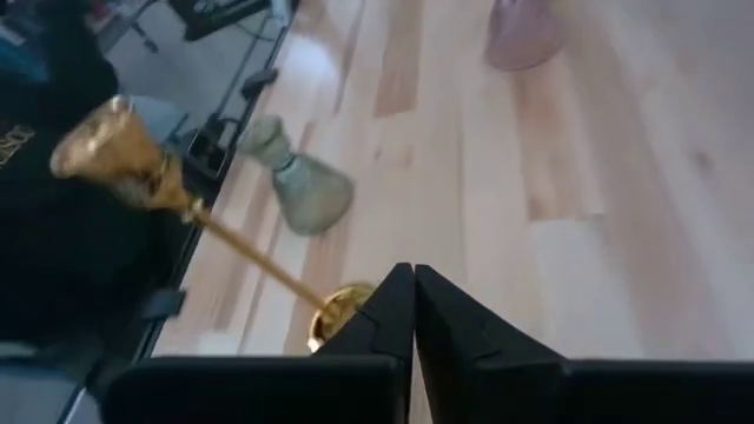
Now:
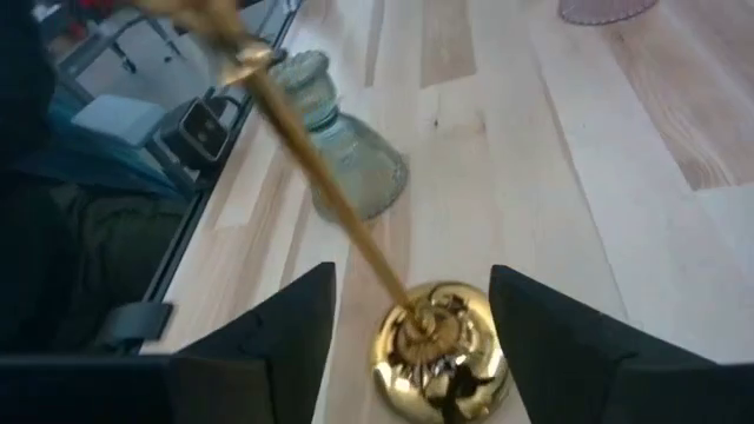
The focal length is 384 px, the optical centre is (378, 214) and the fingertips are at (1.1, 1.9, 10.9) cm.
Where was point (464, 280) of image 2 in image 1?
[370, 281]
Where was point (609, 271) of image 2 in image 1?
[466, 277]
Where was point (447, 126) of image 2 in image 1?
[385, 157]
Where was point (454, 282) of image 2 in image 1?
[365, 282]
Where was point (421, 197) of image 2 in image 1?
[359, 215]
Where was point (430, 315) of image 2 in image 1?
[340, 305]
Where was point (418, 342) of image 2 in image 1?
[334, 323]
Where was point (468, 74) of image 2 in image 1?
[409, 110]
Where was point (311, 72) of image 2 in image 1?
[271, 132]
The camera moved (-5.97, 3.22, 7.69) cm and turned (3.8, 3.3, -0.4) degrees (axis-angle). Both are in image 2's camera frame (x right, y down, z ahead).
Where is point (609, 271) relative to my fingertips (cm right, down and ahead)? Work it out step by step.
Same point in image 1: (466, 277)
Lens distortion: small
Corrected for the turn = (466, 277) rotated by (-3.8, -3.3, 0.4) degrees = (443, 303)
Shift in x = 443 − 609 = -166 px
Pixels from centre = 443 − 378 = 65 px
Depth = (focal length × move right − pixels from centre × move ahead) ÷ shift = (384 × (-5.97) − 65 × 7.69) ÷ (-166) = (-2292.48 − 499.85) ÷ (-166) = -2792.33 ÷ (-166) = 16.8 cm
Right of the camera = (x − centre x) × depth ÷ focal length = (609 − 378) × 16.8 ÷ 384 = 10.1 cm
Down from the camera = (y − centre y) × depth ÷ focal length = (271 − 214) × 16.8 ÷ 384 = 2.5 cm
From the fingertips = (right, down, depth) − fingertips = (10.1, 2.5, 16.8) − (1.1, 1.9, 10.9) = (9.0, 0.6, 5.9) cm
If I closed now, would that point be between the fingertips? no
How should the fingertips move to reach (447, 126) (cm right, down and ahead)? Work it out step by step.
Same point in image 1: (385, 157)
Lens distortion: small
Corrected for the turn = (385, 157) rotated by (-3.8, -3.3, 0.4) degrees = (363, 183)
Shift in x = 363 − 447 = -84 px
Pixels from centre = 363 − 378 = -15 px
Depth = (focal length × move right − pixels from centre × move ahead) ÷ shift = (384 × (-5.97) − (-15) × 7.69) ÷ (-84) = (-2292.48 − (-115.35)) ÷ (-84) = -2177.13 ÷ (-84) = 25.9 cm
Right of the camera = (x − centre x) × depth ÷ focal length = (447 − 378) × 25.9 ÷ 384 = 4.7 cm
Down from the camera = (y − centre y) × depth ÷ focal length = (126 − 214) × 25.9 ÷ 384 = -5.9 cm
From the fingertips = (right, down, depth) − fingertips = (4.7, -5.9, 25.9) − (1.1, 1.9, 10.9) = (3.6, -7.8, 15.0) cm
If I closed now, would that point be between the fingertips? no
